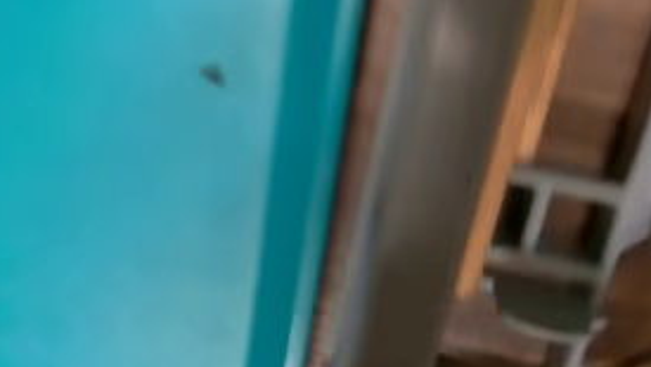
Question: Is the surface at (240, 219) less than 33 cm from the camera?
Answer: yep

Question: Which is further into the scene, the surface at (377, 346) or the surface at (100, 197)?
Answer: surface at (100, 197)

Question: What distance is the surface at (254, 88) from the camera at? Measure in centimetres. Digits only.
Answer: 18.1

